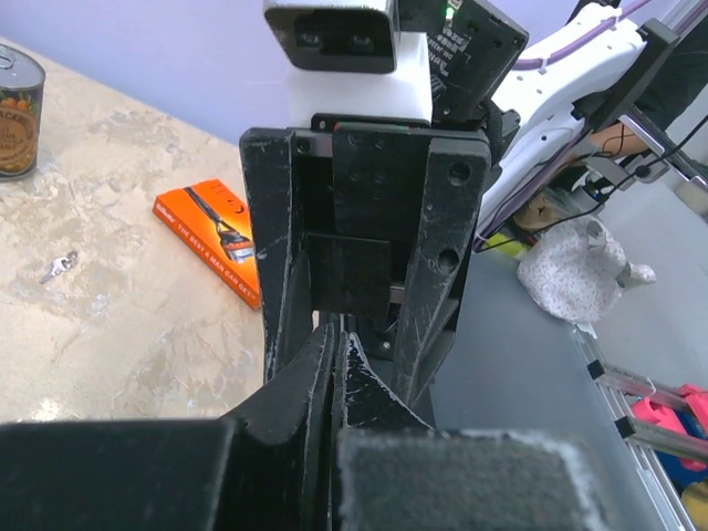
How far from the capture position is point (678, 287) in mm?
2204

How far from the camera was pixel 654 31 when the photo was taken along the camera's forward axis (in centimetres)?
36.7

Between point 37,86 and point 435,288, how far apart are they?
429mm

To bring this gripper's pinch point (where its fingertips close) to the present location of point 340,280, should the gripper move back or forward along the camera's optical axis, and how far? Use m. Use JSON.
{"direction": "forward", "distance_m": 0.056}

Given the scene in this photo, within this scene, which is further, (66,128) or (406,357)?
(66,128)

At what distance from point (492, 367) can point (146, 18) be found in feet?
2.346

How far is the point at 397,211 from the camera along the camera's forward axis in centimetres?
18.1

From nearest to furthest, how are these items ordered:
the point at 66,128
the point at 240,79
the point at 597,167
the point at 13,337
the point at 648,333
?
the point at 13,337 < the point at 66,128 < the point at 240,79 < the point at 597,167 < the point at 648,333

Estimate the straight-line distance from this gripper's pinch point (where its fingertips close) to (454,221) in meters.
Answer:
0.061

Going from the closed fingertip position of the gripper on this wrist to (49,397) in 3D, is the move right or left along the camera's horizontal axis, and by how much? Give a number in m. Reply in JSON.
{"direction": "left", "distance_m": 0.231}

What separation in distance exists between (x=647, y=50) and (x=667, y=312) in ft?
7.509

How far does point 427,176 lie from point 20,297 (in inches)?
15.03

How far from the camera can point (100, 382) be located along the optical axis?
354 millimetres

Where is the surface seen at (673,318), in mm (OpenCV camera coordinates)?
(1583, 249, 2163)

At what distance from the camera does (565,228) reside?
81.8 cm

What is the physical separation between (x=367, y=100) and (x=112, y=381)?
12.85 inches

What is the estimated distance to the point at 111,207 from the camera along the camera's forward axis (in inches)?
18.86

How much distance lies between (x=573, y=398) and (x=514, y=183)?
1.408 ft

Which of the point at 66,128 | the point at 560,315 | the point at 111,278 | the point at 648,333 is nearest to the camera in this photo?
the point at 111,278

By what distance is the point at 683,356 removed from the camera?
2.072 meters

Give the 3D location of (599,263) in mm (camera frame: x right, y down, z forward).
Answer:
(449, -10, 808)

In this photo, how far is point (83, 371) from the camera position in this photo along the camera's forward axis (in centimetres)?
35.2

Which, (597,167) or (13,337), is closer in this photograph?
(13,337)

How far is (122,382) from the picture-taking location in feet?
1.191

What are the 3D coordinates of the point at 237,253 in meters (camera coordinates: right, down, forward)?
(-0.144, -0.018, 0.503)

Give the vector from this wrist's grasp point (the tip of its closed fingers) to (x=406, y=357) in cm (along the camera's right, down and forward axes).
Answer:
(2.5, 0.9, 1.5)

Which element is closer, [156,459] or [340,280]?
[156,459]
